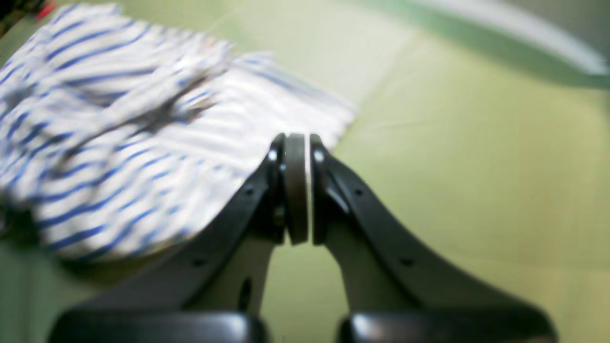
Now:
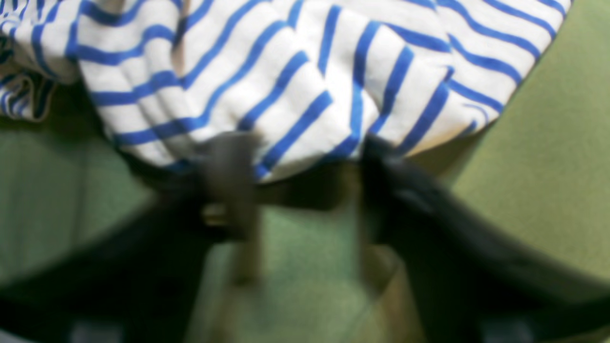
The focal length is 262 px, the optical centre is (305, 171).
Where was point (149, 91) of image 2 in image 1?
[79, 212]
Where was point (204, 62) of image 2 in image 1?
[115, 193]
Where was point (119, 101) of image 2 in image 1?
[58, 219]
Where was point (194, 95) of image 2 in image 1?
[108, 212]
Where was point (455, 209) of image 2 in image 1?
on the gripper
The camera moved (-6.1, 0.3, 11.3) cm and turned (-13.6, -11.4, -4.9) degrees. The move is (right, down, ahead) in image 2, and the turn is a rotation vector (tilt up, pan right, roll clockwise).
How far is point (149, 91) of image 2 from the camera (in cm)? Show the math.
In image 1: (79, 212)
Lens distortion: small
Without the rotation = (79, 212) rotated by (13.6, 11.4, 4.9) degrees = (158, 133)
Shift in y = 133 - 91 = 42 px
Pixels from centre = 133 - 171 = -38 px
Depth = (focal length * move down - pixels from centre * move ahead) / shift = (262 * 0.3 - (-38) * 11.3) / 42 = (78.6 - (-429.4)) / 42 = 508 / 42 = 12.1 cm
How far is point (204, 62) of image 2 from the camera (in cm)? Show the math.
In image 1: (115, 193)
Lens distortion: small
Without the rotation = (115, 193) rotated by (13.6, 11.4, 4.9) degrees = (185, 119)
Shift in y = 119 - 62 = 57 px
Pixels from centre = 119 - 171 = -52 px
Depth = (focal length * move down - pixels from centre * move ahead) / shift = (262 * 0.3 - (-52) * 11.3) / 57 = (78.6 - (-587.6)) / 57 = 666.2 / 57 = 11.7 cm
